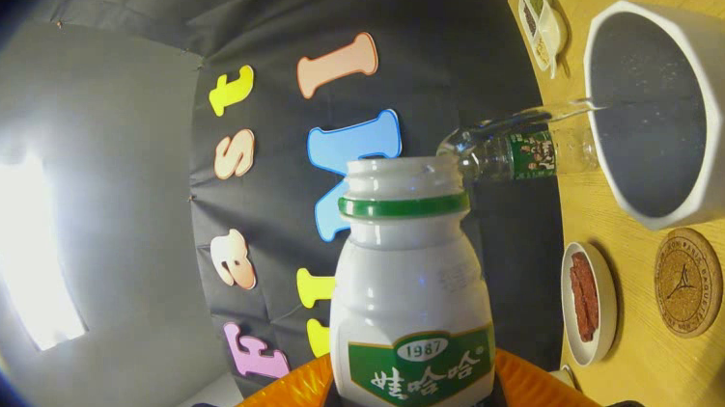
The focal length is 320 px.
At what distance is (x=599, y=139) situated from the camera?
0.088 meters

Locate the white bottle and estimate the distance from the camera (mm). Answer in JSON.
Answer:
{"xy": [412, 316], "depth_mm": 80}

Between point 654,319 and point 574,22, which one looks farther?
point 574,22

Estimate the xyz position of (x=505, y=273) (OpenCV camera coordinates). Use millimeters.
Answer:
(303, 172, 615)

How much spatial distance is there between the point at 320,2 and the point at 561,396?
113.5 cm

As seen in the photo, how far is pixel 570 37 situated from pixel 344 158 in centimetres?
65.1

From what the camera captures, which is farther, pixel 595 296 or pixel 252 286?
pixel 252 286

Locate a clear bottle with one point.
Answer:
(518,149)

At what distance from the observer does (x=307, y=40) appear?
3.007 ft

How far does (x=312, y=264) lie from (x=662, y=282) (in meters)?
0.824

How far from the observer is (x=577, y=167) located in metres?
0.278

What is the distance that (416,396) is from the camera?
79 millimetres

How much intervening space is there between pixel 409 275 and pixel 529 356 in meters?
0.709

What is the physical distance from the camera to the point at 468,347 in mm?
82

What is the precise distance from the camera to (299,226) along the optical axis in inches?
35.36

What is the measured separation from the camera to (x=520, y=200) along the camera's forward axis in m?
0.609

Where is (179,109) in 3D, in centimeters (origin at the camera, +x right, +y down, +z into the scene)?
(-86.8, -49.9, 122.8)

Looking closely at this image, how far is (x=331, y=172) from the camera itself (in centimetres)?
85.2

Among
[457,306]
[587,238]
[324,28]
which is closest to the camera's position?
[457,306]
